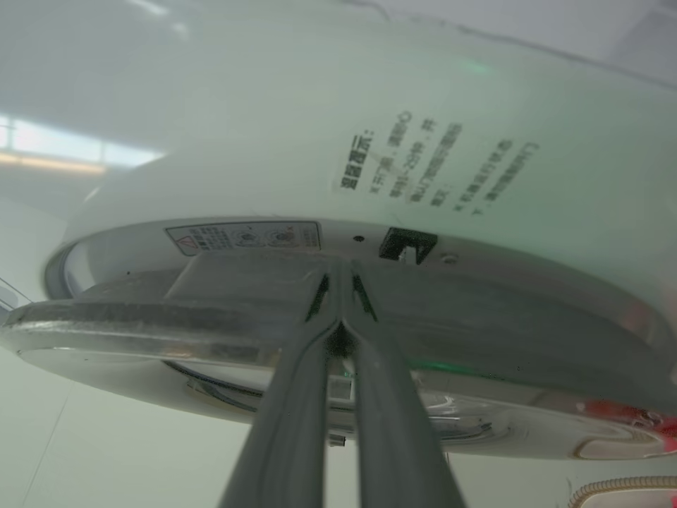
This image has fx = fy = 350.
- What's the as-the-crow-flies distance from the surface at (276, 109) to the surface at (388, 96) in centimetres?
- It's about 2.8 cm.
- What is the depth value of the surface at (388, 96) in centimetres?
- Depth: 8.2 cm.
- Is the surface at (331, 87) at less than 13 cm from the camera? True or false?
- true
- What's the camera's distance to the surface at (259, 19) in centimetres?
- The depth is 6.8 cm.
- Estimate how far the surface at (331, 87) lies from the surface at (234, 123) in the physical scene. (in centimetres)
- Just about 2.9 cm.
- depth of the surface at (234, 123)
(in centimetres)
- The camera is 9.3 cm from the surface at (234, 123).
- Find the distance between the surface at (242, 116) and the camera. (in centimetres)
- Close to 9.1 cm.
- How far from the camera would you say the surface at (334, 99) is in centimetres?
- Maybe 8.4 cm.
